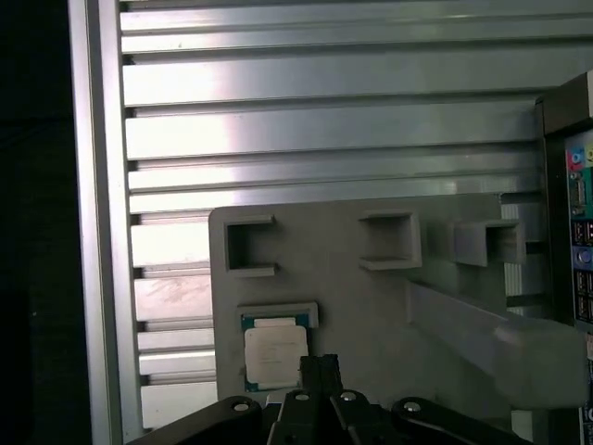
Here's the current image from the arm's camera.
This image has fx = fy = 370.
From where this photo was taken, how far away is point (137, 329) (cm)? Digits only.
27.1

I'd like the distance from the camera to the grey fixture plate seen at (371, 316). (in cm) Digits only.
27.0

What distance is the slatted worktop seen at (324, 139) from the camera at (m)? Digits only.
0.275

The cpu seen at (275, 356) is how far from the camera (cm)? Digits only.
25.1

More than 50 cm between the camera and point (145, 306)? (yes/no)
no

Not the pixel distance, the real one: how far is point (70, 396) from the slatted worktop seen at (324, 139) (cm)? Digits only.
121.9

